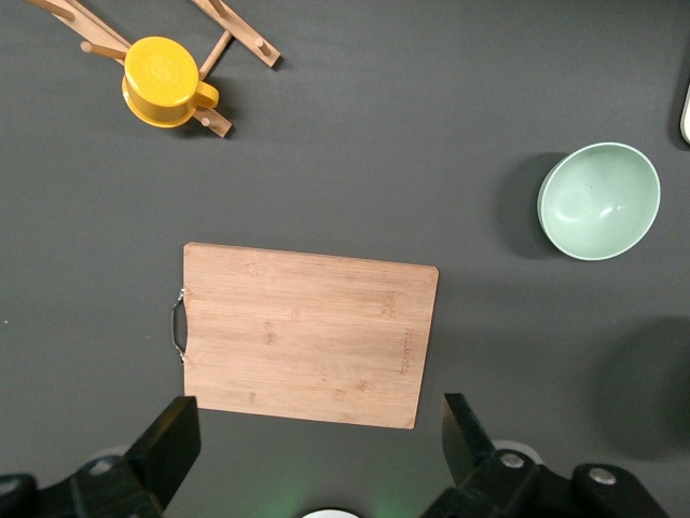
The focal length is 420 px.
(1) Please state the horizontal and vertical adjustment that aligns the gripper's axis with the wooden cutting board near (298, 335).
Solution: Left 59 millimeters, then down 70 millimeters.
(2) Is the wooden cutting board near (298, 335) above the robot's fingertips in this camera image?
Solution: Yes.
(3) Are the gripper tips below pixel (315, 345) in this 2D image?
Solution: Yes.
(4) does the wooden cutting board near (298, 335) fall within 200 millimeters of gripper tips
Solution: No.
